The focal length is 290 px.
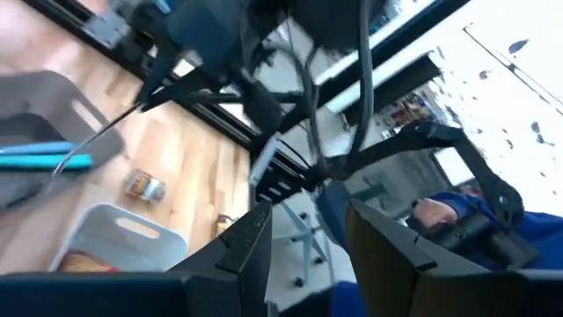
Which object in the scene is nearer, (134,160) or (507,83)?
(134,160)

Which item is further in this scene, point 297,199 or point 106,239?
point 297,199

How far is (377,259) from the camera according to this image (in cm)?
7.7

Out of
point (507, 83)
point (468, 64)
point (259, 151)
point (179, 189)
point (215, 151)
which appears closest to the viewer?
point (179, 189)

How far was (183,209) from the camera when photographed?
52.4 cm

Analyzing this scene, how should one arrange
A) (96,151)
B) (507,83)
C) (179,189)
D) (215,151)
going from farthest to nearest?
(507,83), (215,151), (179,189), (96,151)

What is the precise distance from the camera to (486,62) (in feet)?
13.001

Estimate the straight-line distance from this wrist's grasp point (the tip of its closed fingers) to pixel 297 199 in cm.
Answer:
228.1

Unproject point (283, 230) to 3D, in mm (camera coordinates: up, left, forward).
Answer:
(-516, 2, 2137)

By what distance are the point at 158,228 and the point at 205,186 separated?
223 millimetres

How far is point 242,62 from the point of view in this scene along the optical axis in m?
0.202

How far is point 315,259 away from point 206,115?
6.076 feet

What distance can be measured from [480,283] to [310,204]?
247.5cm

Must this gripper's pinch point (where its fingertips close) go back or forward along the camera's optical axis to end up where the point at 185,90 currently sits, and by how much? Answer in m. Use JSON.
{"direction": "forward", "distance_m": 0.146}

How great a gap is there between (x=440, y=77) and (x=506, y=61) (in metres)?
0.817

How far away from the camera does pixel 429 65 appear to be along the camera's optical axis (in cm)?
439.8

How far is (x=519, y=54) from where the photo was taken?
3700 mm

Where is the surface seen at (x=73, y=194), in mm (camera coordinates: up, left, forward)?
(-46, 293, 392)

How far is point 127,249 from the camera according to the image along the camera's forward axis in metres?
0.399

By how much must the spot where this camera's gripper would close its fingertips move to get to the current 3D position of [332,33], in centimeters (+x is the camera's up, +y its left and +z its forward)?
(10.7, -2.3, 8.6)

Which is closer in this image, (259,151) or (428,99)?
(259,151)

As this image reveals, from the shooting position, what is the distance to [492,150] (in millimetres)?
3849

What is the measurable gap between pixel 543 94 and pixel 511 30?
0.971 meters

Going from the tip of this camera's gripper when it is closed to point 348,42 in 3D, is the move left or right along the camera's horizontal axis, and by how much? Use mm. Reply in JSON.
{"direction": "right", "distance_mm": 36}

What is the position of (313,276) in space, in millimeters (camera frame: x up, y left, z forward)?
(-861, -221, 2119)

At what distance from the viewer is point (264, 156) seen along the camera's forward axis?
2.464 feet
